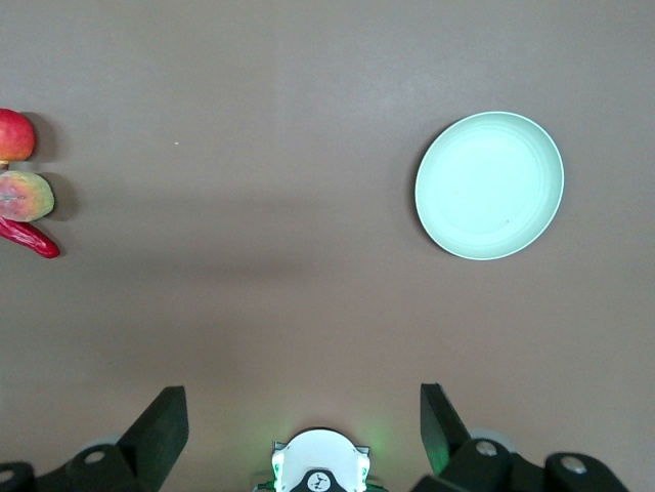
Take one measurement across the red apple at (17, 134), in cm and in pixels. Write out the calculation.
Real size ~ 6.8 cm
Endpoints: (17, 113), (17, 160)
Size in the image = 160 - 113 = 47 px
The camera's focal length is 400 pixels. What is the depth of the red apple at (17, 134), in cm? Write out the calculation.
Depth = focal length * real size / size in the image = 400 * 6.8 / 47 = 57.9 cm
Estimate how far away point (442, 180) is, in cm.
61.3
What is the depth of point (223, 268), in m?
0.67
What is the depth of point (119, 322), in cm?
70.1
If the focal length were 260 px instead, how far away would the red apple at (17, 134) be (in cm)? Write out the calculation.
Depth = focal length * real size / size in the image = 260 * 6.8 / 47 = 37.6 cm
